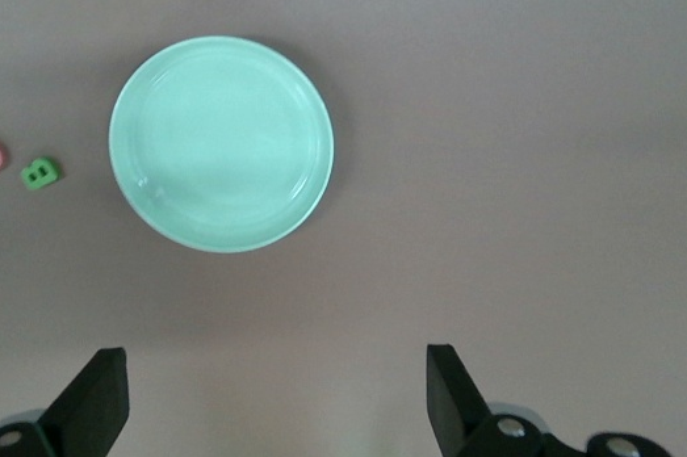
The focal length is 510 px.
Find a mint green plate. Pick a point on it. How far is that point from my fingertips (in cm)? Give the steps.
Where the fingertips would meet: at (276, 355), depth ~ 16.4 cm
Mint green plate: at (221, 135), depth ~ 47.1 cm
Ahead = object depth - fingertip depth = 47.1 - 16.4 = 30.7 cm
Right of the fingertips ~ -7.2 cm
Down from the fingertips ~ -9.1 cm
Distance = sqrt(ahead**2 + right**2 + down**2) = sqrt(30.7**2 + (-7.2)**2 + (-9.1)**2) = 32.8 cm
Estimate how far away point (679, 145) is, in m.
0.484
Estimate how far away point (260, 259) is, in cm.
51.5
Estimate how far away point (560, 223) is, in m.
0.507
